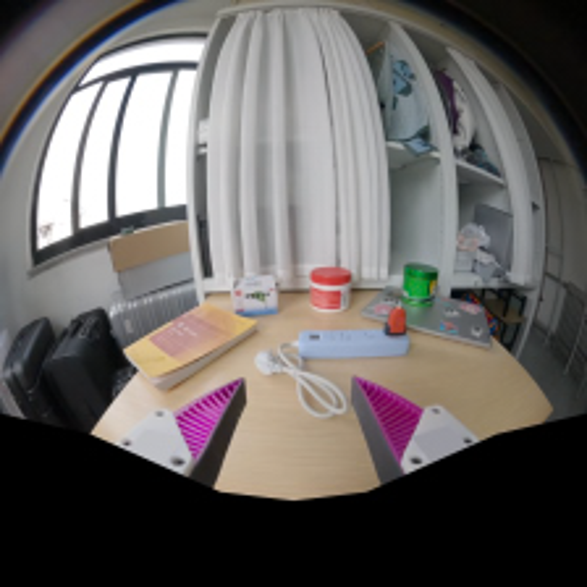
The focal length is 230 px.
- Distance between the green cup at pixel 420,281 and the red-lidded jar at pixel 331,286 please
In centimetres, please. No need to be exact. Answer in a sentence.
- Taking depth into account, the green cup at pixel 420,281 and the red-lidded jar at pixel 331,286 are 21 centimetres apart.
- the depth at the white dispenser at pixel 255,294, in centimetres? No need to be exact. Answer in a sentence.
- From the lens, the white dispenser at pixel 255,294 is about 50 centimetres away.
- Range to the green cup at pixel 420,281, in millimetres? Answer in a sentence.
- The distance between the lens and the green cup at pixel 420,281 is 473 millimetres.
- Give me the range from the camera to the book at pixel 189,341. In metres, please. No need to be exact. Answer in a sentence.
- The book at pixel 189,341 lies at roughly 0.37 metres from the camera.
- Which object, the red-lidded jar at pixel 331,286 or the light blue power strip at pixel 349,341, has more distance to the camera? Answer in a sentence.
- For the red-lidded jar at pixel 331,286 versus the light blue power strip at pixel 349,341, the deeper object is the red-lidded jar.
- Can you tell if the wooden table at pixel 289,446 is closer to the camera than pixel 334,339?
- Yep
